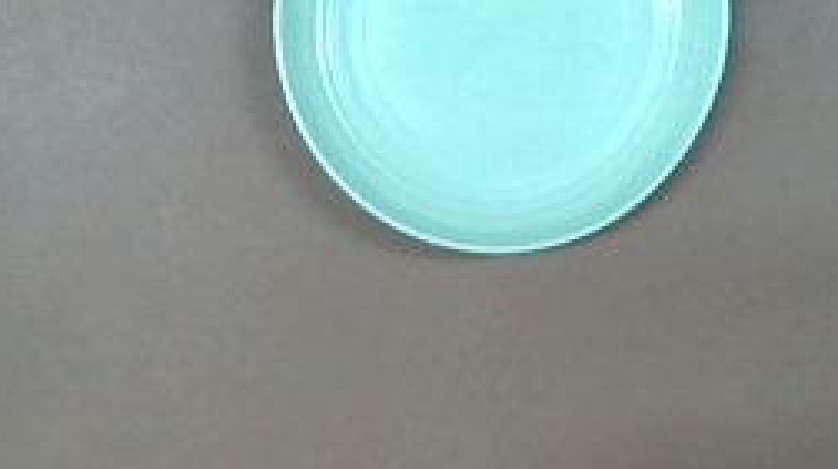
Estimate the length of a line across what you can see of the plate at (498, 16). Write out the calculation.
Physical span ≈ 20.0 cm
Opposite edges: (274, 16), (729, 16)
Span in pixels = 729 − 274 = 455 px
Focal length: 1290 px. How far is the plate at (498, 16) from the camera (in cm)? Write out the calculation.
Distance = focal length × physical span / span in pixels = 1290 × 20.0 / 455 = 56.7 cm
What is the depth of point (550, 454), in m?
0.624
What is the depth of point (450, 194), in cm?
58.9
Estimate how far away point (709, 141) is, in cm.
59.3
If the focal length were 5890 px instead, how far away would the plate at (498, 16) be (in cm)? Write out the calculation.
Distance = focal length × physical span / span in pixels = 5890 × 20.0 / 455 = 258.9 cm
